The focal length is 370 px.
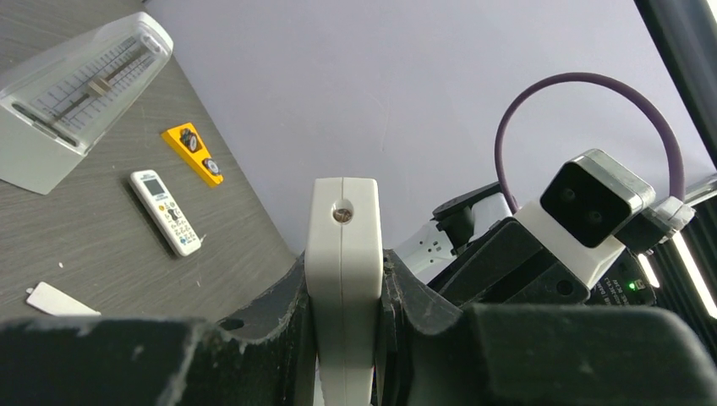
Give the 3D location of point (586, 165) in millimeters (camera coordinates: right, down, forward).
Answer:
(123, -21, 196)

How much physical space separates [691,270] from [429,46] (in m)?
3.36

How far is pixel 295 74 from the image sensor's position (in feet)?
2.77

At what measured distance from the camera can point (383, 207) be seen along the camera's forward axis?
874 mm

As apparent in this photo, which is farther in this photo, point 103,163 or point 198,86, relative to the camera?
point 198,86

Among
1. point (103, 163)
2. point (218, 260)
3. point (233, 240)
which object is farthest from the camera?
point (233, 240)

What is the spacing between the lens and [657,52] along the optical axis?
766 millimetres

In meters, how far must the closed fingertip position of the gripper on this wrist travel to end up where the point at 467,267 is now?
0.08

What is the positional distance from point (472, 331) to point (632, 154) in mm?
974

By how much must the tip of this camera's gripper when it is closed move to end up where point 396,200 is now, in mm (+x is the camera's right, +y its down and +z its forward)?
(92, -28, 718)

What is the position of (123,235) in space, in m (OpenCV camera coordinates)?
(-0.287, 0.039, 0.443)

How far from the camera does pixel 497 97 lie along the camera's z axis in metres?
0.81

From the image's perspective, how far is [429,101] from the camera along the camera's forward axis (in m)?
0.83

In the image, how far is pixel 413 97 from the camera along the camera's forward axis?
0.83 meters

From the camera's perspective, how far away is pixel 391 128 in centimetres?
84.3

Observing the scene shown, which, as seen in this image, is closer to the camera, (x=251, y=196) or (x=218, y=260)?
(x=218, y=260)

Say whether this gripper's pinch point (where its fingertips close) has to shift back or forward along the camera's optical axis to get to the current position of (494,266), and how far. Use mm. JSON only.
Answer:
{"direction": "forward", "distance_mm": 51}

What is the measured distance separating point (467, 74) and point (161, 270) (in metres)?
0.71

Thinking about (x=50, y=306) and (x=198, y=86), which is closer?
(x=50, y=306)

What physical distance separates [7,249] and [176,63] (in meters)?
0.62

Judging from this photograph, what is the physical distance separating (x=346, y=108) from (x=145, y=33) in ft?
1.80

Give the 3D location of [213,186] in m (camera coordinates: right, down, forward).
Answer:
(-0.277, -0.034, 0.697)

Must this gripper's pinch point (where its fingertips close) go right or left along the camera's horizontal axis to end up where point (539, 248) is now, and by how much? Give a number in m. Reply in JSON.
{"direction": "right", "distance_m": 0.104}

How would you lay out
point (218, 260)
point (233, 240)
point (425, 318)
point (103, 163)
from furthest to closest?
point (233, 240)
point (218, 260)
point (103, 163)
point (425, 318)

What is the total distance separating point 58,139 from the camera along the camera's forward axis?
0.34 m

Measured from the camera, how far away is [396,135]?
844mm

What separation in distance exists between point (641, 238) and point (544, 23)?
75.8cm
